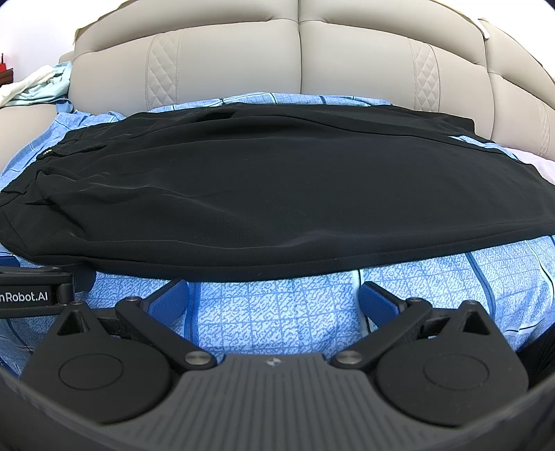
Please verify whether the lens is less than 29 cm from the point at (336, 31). no
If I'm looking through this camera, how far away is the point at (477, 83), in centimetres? 47.9
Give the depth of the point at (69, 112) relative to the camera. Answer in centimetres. 51.3
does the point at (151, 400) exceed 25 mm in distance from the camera yes
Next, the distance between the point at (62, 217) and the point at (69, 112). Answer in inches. 23.4
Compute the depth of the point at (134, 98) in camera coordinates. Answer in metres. 0.521
